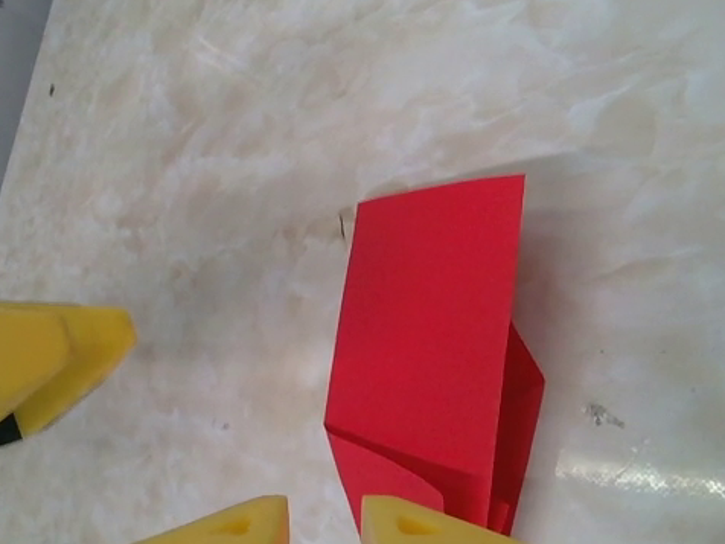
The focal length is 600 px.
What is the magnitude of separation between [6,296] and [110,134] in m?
0.179

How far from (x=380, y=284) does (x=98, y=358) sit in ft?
0.359

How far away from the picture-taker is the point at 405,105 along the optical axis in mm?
280

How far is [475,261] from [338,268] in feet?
0.306

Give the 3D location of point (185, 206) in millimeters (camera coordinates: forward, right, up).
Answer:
(369, -111, 41)

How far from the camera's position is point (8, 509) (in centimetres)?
40.0

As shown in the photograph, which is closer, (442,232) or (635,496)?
(635,496)

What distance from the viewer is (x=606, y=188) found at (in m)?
0.211

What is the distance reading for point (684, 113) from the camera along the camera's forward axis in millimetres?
203

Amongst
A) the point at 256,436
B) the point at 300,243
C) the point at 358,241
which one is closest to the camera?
the point at 358,241

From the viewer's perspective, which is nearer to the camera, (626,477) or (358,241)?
(626,477)

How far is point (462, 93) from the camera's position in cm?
26.1

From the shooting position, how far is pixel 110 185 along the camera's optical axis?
1.452 ft

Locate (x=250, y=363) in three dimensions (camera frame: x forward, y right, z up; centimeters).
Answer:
(29.2, -5.6, -4.5)

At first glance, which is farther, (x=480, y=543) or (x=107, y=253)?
(x=107, y=253)

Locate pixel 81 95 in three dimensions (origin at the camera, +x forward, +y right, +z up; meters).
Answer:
(0.530, -0.254, 0.160)

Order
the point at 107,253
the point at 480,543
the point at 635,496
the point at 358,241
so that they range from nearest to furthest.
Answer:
the point at 480,543 < the point at 635,496 < the point at 358,241 < the point at 107,253

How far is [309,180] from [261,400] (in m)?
0.112

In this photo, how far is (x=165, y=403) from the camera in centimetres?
32.6

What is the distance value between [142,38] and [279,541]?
0.494 metres

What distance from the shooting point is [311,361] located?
268mm

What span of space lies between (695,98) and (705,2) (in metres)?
0.035

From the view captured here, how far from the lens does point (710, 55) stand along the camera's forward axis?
0.204 meters
